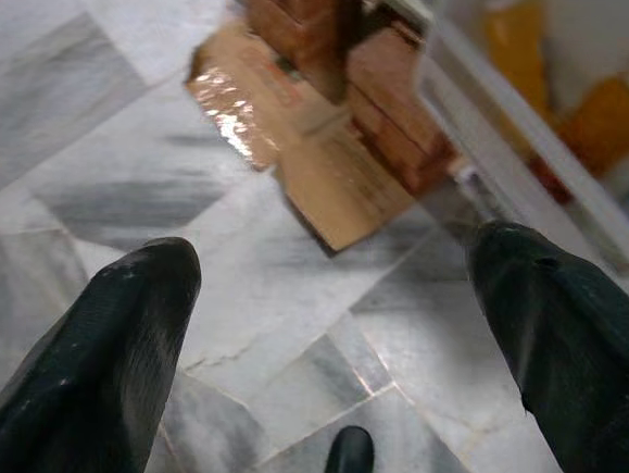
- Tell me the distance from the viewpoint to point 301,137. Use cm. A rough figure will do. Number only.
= 84
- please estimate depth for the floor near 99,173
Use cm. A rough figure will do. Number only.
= 84
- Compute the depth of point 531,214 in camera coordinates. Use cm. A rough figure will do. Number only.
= 46
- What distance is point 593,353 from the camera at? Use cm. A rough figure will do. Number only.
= 6
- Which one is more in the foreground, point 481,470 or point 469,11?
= point 469,11
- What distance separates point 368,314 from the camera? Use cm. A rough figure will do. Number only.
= 72
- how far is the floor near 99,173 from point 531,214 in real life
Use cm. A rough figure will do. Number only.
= 75
